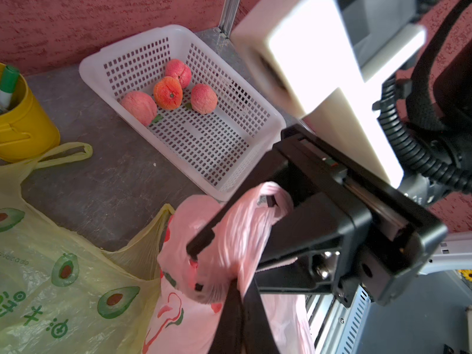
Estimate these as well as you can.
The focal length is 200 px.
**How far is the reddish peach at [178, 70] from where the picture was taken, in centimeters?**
47

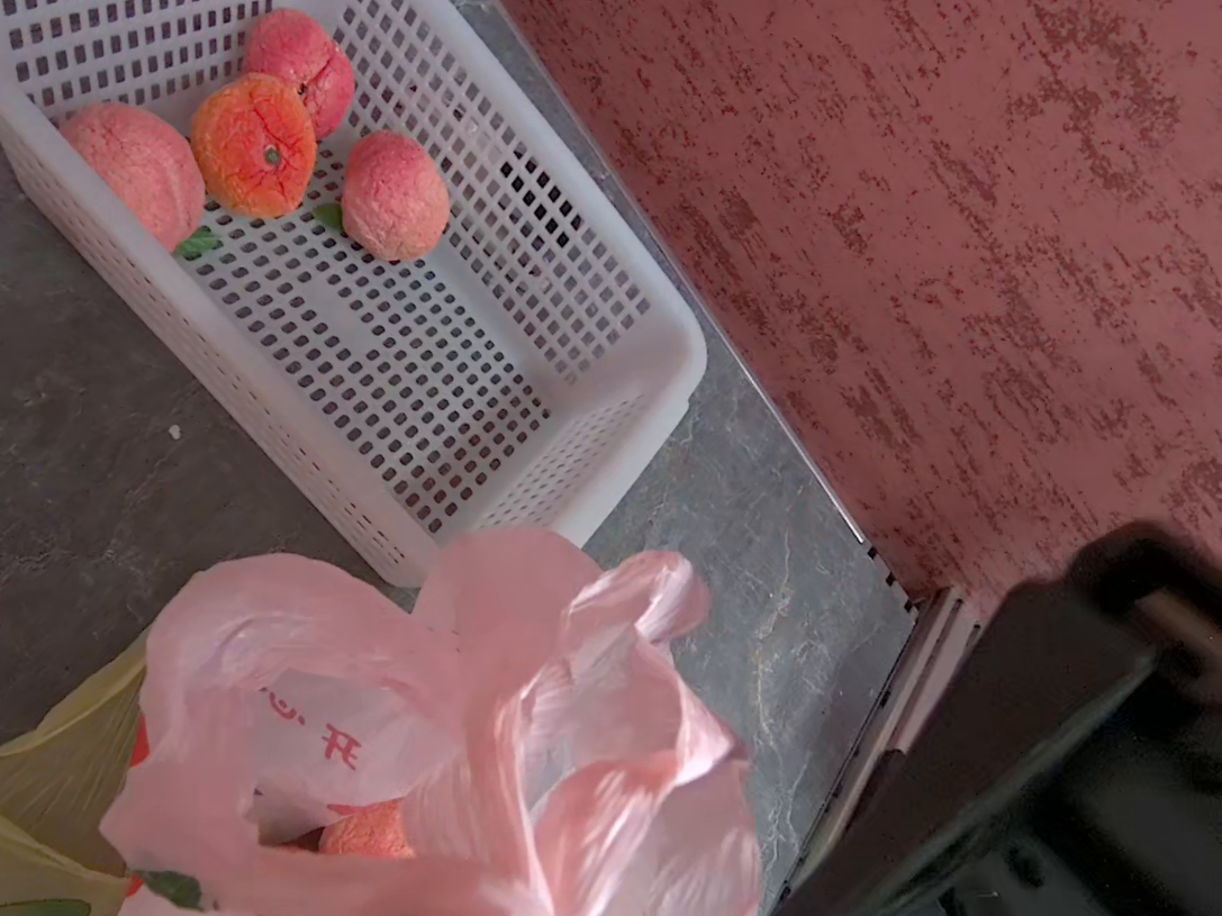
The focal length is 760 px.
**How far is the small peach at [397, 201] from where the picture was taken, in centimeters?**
44

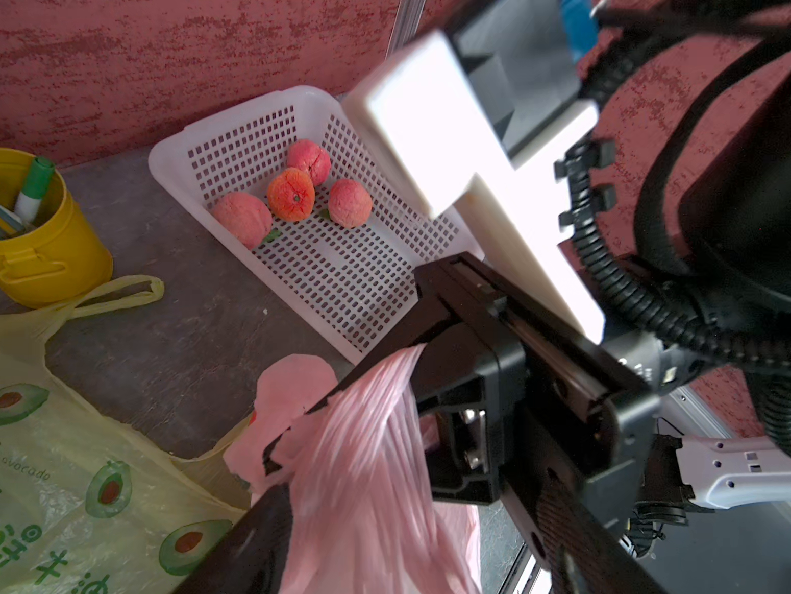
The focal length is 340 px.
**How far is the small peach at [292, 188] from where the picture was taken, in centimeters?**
46

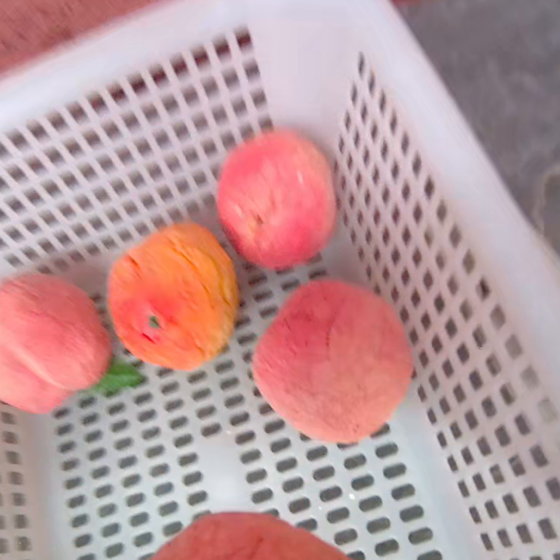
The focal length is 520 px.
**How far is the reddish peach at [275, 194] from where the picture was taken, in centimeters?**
24

